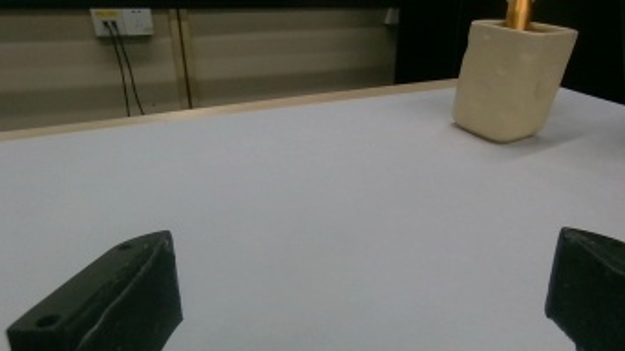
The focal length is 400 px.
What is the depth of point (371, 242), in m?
0.260
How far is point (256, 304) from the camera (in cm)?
20.9
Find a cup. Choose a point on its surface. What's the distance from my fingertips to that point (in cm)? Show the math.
Where the fingertips would meet: pixel (360, 242), depth ~ 11.2 cm
Cup: pixel (512, 77), depth ~ 37.3 cm
Forward = object depth - fingertip depth = 37.3 - 11.2 = 26.1 cm
Right of the fingertips ~ 17.0 cm
Down from the fingertips ~ -14.0 cm
Total distance = sqrt(forward**2 + right**2 + down**2) = sqrt(26.1**2 + 17.0**2 + (-14.0)**2) = 34.1 cm
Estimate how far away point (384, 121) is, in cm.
45.3
